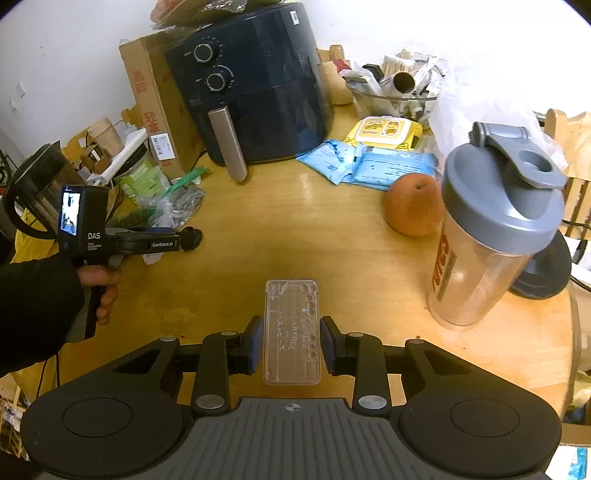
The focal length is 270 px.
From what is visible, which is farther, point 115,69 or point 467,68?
point 115,69

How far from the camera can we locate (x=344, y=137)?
0.51 metres

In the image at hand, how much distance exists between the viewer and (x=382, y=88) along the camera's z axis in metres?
0.37

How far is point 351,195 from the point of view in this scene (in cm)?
40.5

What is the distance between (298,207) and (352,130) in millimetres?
193

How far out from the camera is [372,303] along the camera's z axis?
29.6 centimetres

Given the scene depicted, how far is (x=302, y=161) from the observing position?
0.48 meters

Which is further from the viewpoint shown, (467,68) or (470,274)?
(467,68)

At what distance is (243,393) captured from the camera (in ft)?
0.89

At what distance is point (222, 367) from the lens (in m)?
0.07

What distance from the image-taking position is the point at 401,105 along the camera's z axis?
1.295 ft

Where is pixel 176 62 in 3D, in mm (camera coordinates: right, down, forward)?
(-196, -328, 353)

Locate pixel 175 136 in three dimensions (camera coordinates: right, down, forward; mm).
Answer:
(-233, -239, 479)

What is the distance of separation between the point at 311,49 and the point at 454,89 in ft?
0.88

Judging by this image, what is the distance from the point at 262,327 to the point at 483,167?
15.4 centimetres

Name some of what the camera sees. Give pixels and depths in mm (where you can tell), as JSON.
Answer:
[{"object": "orange fruit", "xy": [412, 211], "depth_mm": 296}, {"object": "cardboard box", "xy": [151, 103], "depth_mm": 407}, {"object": "dark air fryer", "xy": [251, 92], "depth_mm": 385}, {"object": "clear flat plastic case", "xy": [292, 332]}, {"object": "shaker bottle", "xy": [495, 236], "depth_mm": 126}]

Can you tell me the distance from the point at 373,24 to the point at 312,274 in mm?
628

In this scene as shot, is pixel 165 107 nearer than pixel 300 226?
No
